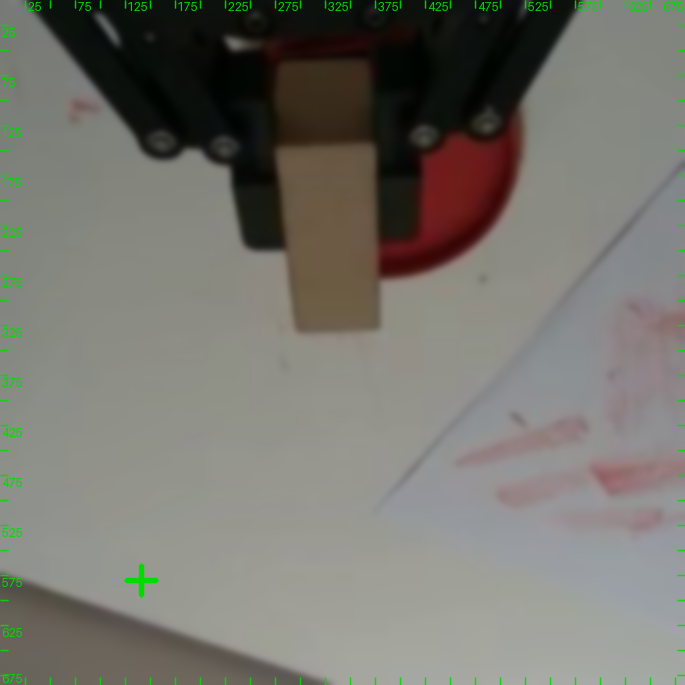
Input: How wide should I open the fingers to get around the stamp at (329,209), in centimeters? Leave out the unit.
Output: 1.7
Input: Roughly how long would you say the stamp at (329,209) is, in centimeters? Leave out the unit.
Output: 4.9
